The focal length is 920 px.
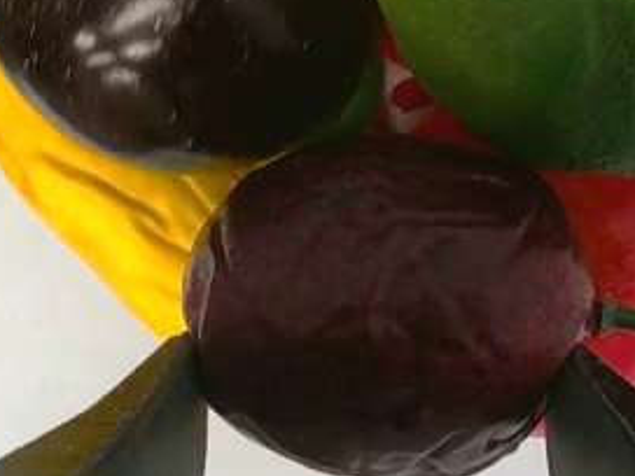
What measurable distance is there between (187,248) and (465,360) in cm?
8.2

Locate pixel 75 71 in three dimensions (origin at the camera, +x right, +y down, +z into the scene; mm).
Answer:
(-38, -27, 150)

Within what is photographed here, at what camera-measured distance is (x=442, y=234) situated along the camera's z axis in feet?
0.422

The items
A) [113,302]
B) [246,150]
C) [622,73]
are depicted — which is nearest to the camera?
[622,73]

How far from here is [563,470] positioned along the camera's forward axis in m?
0.131

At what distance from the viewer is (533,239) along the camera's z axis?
0.432 feet

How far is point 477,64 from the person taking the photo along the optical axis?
0.404 ft

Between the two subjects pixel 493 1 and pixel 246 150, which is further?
pixel 246 150

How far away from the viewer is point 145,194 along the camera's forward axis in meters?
0.191

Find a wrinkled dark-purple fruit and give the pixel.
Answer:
(379, 304)

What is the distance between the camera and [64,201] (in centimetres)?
19.6

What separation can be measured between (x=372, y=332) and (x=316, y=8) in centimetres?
5.8

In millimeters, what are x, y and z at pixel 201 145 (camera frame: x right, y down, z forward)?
(-19, -16, 157)

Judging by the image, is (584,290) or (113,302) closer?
(584,290)

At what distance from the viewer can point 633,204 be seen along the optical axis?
0.169 meters

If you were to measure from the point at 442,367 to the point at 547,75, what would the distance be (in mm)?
42

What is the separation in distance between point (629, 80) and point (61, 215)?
126 millimetres

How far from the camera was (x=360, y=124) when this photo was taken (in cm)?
17.7
